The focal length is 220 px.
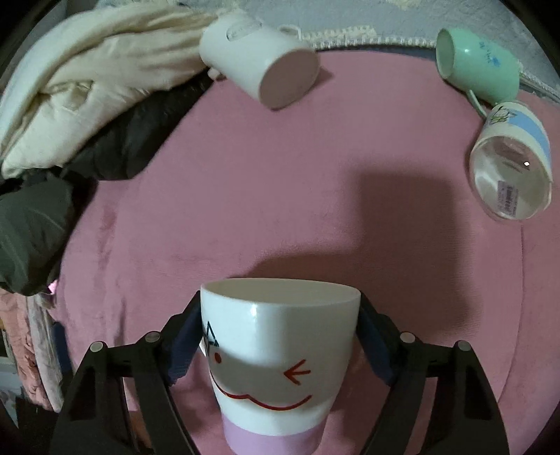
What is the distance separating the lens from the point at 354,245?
0.14m

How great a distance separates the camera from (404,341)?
2.70 inches

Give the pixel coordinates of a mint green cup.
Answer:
[480,67]

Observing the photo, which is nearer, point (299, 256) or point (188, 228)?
point (299, 256)

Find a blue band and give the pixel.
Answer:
(530, 129)

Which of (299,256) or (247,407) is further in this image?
(299,256)

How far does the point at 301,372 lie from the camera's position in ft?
0.23

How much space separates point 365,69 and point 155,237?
11.28 inches

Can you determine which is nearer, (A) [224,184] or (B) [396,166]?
(B) [396,166]

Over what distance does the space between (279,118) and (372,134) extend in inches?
3.45

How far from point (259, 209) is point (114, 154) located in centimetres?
23.3

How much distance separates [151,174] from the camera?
0.743 feet

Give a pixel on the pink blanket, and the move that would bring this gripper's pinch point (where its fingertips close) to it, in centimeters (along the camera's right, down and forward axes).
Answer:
(280, 210), offset (-0.1, -5.5, 2.6)

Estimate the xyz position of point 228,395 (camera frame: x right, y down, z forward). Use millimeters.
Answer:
(-23, 71, 74)

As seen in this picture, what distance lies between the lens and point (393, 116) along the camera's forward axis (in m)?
0.15

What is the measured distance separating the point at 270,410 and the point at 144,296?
0.17 m

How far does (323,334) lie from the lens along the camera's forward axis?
0.232ft

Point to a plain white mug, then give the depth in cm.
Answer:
(263, 67), 13.1 cm

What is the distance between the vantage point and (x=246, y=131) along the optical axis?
0.19 m

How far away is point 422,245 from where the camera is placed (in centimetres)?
12.2

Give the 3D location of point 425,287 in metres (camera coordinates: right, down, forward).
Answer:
(0.096, 0.034, 0.115)
